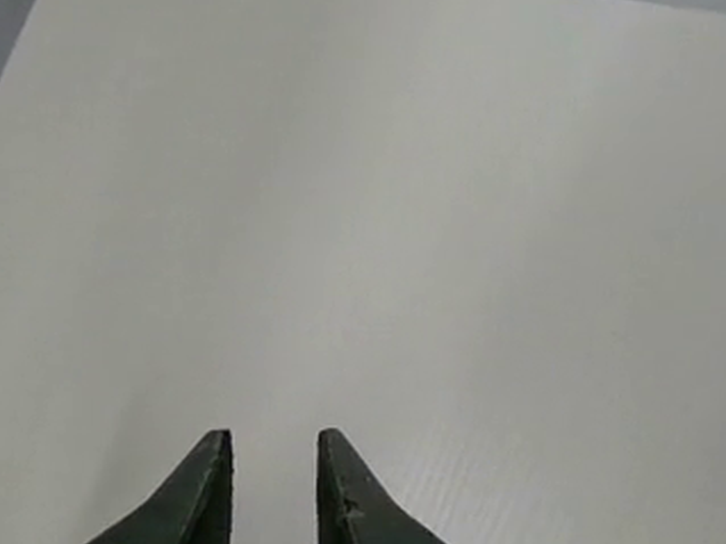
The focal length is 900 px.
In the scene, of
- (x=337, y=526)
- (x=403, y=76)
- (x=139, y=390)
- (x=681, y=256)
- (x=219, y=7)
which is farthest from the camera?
(x=219, y=7)

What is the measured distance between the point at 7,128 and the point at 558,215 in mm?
382

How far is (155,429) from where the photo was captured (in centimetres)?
40.8

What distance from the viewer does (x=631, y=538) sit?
0.28 meters

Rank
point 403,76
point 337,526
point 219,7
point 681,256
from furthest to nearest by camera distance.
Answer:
point 219,7
point 403,76
point 681,256
point 337,526

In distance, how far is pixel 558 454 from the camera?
0.30 meters

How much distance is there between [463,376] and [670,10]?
0.485ft

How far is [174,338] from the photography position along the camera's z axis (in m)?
0.42

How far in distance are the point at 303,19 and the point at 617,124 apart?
0.17m

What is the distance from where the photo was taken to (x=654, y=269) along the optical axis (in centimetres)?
30.1

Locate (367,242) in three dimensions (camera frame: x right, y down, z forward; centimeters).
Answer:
(0.1, -1.2, 37.1)

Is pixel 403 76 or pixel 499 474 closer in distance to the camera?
pixel 499 474

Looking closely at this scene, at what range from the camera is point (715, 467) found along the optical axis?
27.3 cm

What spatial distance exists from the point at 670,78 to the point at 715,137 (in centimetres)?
2.9

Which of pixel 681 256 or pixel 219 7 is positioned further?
pixel 219 7

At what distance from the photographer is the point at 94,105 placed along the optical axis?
0.51 m

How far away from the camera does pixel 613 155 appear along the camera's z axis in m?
0.32

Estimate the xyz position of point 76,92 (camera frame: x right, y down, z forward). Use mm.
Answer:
(-171, -107, 525)

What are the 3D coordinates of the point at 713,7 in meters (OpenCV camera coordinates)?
(0.119, -0.090, 0.318)

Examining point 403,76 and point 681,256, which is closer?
point 681,256

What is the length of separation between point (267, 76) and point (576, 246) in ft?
0.61

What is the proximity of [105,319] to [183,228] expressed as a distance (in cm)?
6.5

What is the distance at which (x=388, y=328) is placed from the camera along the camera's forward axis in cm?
35.3
